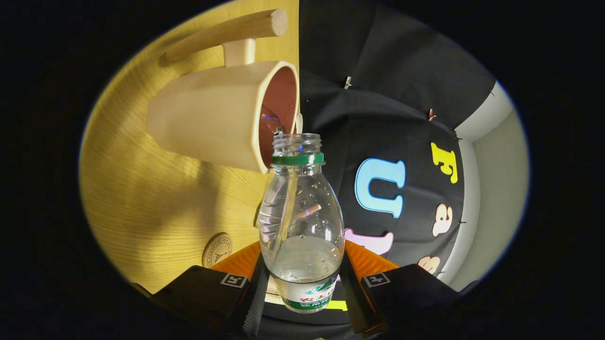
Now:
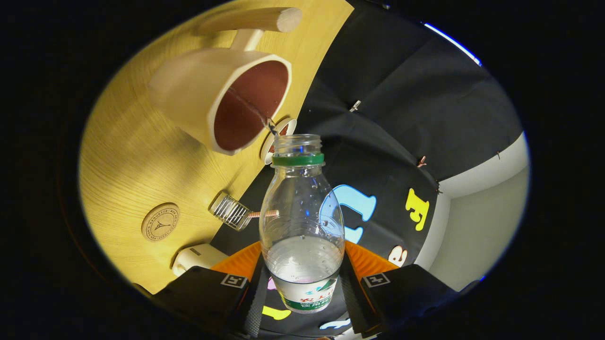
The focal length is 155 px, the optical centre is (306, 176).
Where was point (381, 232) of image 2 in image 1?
[420, 194]
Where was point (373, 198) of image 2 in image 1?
[401, 163]
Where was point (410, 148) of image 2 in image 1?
[415, 105]
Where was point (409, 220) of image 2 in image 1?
[442, 175]
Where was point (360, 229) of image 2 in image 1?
[399, 197]
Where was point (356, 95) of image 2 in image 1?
[344, 72]
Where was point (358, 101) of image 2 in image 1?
[348, 77]
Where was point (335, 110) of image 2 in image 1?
[331, 92]
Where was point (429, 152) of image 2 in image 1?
[434, 104]
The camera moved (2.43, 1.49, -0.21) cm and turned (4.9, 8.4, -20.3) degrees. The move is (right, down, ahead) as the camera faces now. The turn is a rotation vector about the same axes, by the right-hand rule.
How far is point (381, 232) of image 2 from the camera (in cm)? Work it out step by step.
Same point in image 1: (420, 194)
Lens distortion: too large to triangulate
Estimated depth ≈ 76.7 cm
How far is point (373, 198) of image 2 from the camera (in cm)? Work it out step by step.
Same point in image 1: (401, 163)
Lens distortion: too large to triangulate
Estimated depth ≈ 83.1 cm
